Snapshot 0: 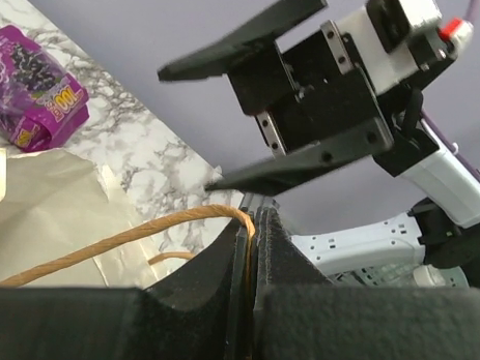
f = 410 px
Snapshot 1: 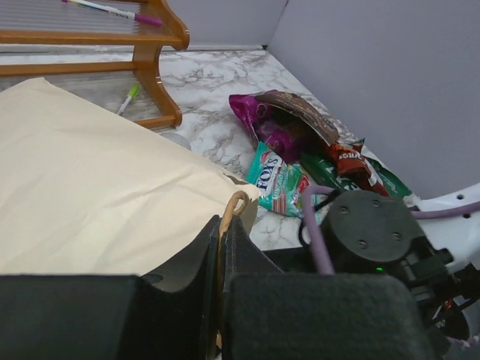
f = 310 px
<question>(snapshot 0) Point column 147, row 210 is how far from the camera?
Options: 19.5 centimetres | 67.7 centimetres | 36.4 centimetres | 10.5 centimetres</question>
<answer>67.7 centimetres</answer>
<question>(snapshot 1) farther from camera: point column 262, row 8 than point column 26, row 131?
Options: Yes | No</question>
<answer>Yes</answer>
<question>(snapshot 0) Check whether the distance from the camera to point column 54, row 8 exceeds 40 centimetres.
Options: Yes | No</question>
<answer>Yes</answer>
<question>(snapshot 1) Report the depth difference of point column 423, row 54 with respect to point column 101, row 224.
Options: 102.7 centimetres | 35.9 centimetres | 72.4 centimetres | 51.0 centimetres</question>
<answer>51.0 centimetres</answer>
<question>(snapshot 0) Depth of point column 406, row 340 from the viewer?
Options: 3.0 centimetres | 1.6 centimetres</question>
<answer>3.0 centimetres</answer>
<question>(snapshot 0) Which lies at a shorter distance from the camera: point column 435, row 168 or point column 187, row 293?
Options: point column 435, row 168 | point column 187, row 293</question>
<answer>point column 187, row 293</answer>
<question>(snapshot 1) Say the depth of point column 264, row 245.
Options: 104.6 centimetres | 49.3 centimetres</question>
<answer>49.3 centimetres</answer>
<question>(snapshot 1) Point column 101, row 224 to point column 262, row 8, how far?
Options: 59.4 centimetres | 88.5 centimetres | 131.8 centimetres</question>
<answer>88.5 centimetres</answer>
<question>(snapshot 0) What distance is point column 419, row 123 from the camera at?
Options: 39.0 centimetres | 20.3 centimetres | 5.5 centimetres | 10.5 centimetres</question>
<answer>39.0 centimetres</answer>
